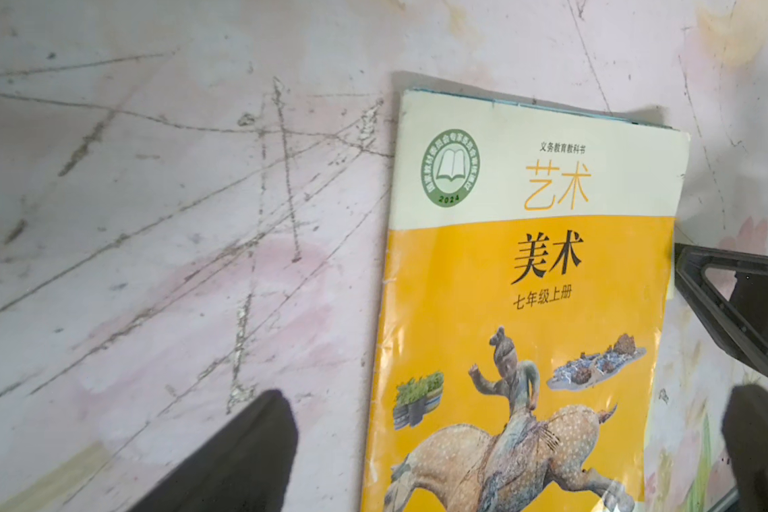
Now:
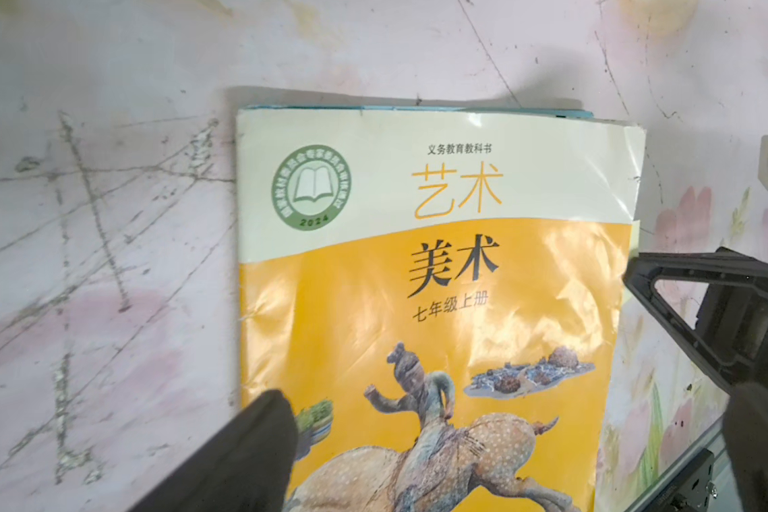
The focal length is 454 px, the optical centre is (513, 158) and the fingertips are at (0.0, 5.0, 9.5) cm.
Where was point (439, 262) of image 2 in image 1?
[538, 253]
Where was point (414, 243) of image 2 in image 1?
[521, 233]
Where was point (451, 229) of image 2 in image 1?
[550, 223]
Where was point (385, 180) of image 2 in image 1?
[505, 169]
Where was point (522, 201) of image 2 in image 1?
[604, 201]
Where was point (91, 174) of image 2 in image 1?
[288, 135]
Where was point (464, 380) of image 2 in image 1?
[548, 372]
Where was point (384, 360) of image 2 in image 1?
[487, 342]
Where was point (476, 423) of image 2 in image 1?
[554, 416]
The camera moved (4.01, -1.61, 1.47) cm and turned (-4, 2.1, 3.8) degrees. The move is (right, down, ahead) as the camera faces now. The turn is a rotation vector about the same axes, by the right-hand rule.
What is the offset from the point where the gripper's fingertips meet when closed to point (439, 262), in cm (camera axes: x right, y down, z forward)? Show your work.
Match in image 1: (538, 253)
Lens distortion: small
Without the rotation = (538, 253) rotated by (4, -2.1, -3.8) degrees = (526, 219)
Disparity in x = 526 − 439 = 87 px
Pixels from centre = 526 − 513 = 13 px
Depth = (focal length × move right − pixels from centre × move ahead) ÷ disparity = (454 × 4.01 − 13 × 1.47) ÷ 87 = (1820.54 − 19.11) ÷ 87 = 1801.43 ÷ 87 = 20.7 cm
Right of the camera ≈ -3.4 cm
Down from the camera ≈ 4.4 cm
Offset = (right, down, depth) − fingertips = (-3.4, 4.4, 20.7) − (0.0, 5.0, 9.5) = (-3.4, -0.6, 11.2) cm
Would the fingertips close on that exact spot? no
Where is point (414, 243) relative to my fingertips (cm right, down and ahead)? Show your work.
Match in image 1: (521, 233)
Lens distortion: small
Without the rotation = (521, 233) rotated by (4, -2.1, -3.8) degrees = (508, 201)
Disparity in x = 508 − 414 = 94 px
Pixels from centre = 508 − 513 = -5 px
Depth = (focal length × move right − pixels from centre × move ahead) ÷ disparity = (454 × 4.01 − (-5) × 1.47) ÷ 94 = (1820.54 − (-7.35)) ÷ 94 = 1827.89 ÷ 94 = 19.4 cm
Right of the camera ≈ -4.3 cm
Down from the camera ≈ 3.4 cm
Offset = (right, down, depth) − fingertips = (-4.3, 3.4, 19.4) − (0.0, 5.0, 9.5) = (-4.3, -1.6, 9.9) cm
Would the fingertips close on that exact spot? no
